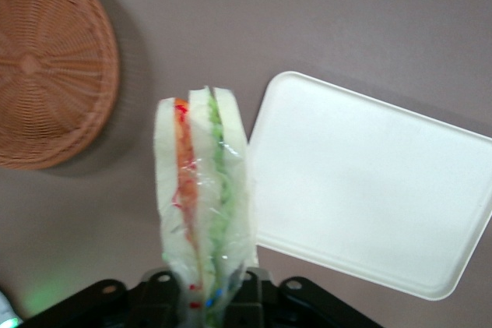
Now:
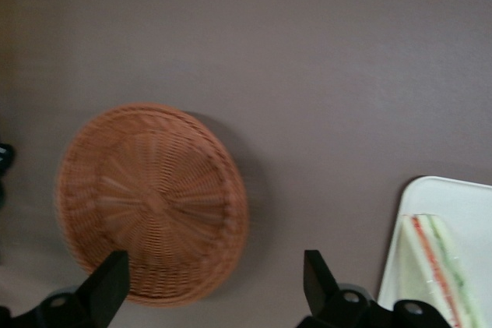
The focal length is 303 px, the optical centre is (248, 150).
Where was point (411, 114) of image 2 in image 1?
[284, 15]
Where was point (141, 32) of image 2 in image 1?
out of view
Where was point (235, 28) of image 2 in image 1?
out of view
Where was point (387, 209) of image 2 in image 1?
[252, 102]
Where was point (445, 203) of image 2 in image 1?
[300, 101]
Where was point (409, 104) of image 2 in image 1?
[283, 5]
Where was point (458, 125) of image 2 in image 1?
[321, 31]
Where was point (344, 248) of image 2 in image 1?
hidden
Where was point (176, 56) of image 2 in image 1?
out of view
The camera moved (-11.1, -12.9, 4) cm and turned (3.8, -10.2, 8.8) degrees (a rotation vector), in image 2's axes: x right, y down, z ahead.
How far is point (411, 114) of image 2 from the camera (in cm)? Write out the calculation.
Same point in image 1: (284, 15)
Lens distortion: small
Without the rotation = (284, 15) rotated by (-3.8, 10.2, -8.8) degrees = (318, 27)
Disparity in x = 318 - 411 = -93 px
Pixels from centre = 318 - 248 = 70 px
Depth = (focal length × move right - pixels from centre × move ahead) / disparity = (303 × (-11.1) - 70 × 4) / (-93) = (-3363.3 - 280) / (-93) = -3643.3 / (-93) = 39.2 cm
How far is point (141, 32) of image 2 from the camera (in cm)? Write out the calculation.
Same point in image 1: out of view, so can't triangulate
Depth ≈ 45.2 cm
